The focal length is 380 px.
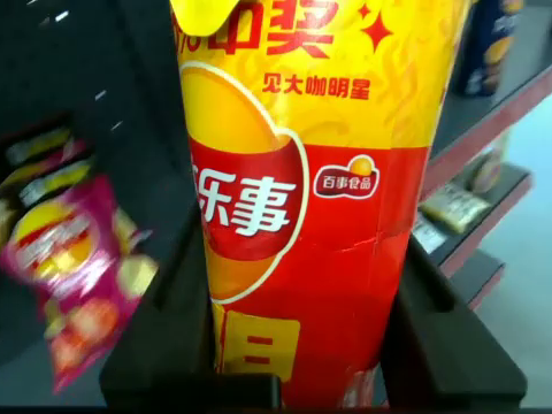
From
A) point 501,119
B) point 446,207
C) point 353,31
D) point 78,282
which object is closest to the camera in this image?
point 353,31

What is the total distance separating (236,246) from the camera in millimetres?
67

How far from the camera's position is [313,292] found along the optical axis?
0.069 m

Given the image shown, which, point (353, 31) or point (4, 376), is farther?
point (4, 376)

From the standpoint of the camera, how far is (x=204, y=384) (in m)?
0.060

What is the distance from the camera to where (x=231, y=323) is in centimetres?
7.4

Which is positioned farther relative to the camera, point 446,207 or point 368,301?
point 446,207

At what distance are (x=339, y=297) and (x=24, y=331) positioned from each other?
1.617 feet

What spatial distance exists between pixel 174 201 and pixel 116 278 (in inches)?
8.22

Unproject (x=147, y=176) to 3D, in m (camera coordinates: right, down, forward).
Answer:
(-0.203, -0.049, 0.579)

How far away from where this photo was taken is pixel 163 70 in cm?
53.2

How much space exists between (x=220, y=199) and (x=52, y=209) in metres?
0.368

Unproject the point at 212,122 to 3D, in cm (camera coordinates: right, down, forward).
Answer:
(-1.1, -1.4, 6.1)

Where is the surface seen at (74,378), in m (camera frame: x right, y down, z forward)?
(-0.206, 0.176, 0.365)

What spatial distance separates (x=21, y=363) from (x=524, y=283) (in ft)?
5.207

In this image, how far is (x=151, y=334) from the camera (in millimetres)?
68

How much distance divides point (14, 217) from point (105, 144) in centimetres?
19.0

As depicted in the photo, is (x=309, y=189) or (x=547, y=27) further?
(x=547, y=27)

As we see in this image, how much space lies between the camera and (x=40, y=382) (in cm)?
37.5

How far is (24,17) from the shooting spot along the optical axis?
1.326 ft

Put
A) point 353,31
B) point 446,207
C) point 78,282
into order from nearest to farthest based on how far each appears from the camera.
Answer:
1. point 353,31
2. point 78,282
3. point 446,207

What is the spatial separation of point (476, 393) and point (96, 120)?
53.9cm

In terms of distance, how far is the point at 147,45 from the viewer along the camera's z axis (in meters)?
0.503
